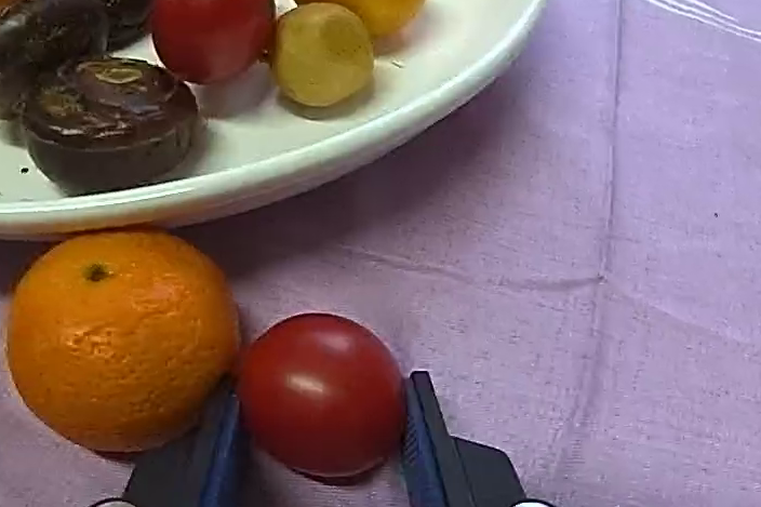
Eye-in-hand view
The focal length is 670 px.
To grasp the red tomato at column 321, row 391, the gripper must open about 2.8 cm.
